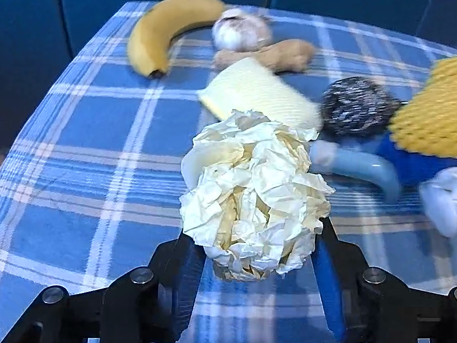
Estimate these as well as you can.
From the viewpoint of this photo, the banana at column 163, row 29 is 25.9 centimeters away.
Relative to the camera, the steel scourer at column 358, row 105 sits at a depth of 20.0 centimeters.
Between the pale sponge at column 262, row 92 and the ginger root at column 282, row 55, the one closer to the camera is the pale sponge.
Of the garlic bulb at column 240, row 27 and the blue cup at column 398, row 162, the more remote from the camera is the garlic bulb.
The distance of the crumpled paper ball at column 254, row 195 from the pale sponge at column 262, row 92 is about 12.3 centimeters.
